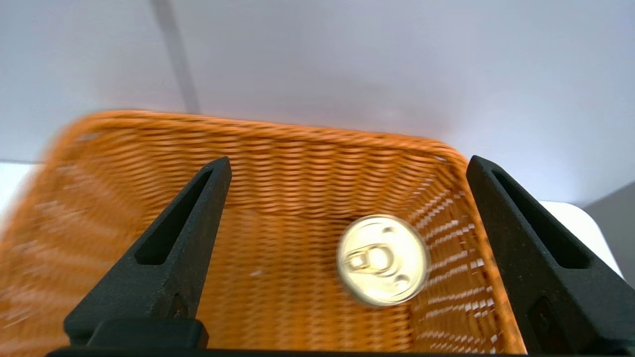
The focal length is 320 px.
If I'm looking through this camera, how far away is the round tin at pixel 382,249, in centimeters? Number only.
24.0

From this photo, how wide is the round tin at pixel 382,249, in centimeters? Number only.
6.9

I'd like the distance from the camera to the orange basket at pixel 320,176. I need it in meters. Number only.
0.265

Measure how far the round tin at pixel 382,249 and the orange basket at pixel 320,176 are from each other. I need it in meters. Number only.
0.076

